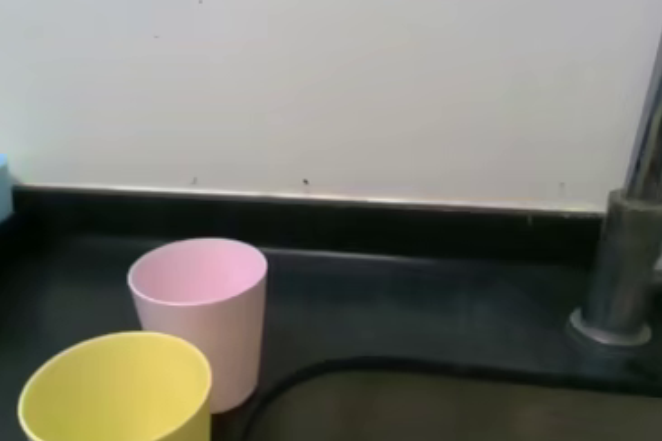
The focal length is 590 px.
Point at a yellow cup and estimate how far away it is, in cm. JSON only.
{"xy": [113, 402], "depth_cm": 27.7}
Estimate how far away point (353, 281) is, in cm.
46.2
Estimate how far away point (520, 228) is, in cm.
46.8
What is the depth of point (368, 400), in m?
0.348
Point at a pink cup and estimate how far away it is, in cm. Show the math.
Pixel: (198, 281)
Opposite edges: (142, 321), (261, 328)
Apparent span = sqrt((261 - 142)**2 + (328 - 321)**2) = 119 px
Actual span ~ 6.5 cm
Distance = focal length * actual span / apparent span = 590 * 6.5 / 119 = 32.2 cm
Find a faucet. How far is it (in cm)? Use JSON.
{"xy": [648, 259], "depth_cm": 35.3}
